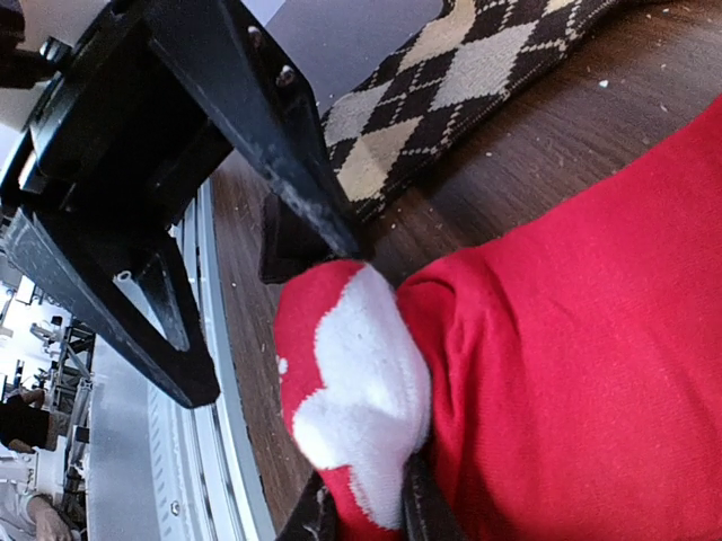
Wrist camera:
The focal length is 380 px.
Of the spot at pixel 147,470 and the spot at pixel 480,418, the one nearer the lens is the spot at pixel 480,418.
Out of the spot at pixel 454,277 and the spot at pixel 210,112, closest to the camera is the spot at pixel 210,112.
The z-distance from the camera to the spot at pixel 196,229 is 320 mm.
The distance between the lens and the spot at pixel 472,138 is 126 mm.
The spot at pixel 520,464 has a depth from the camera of 71 mm.
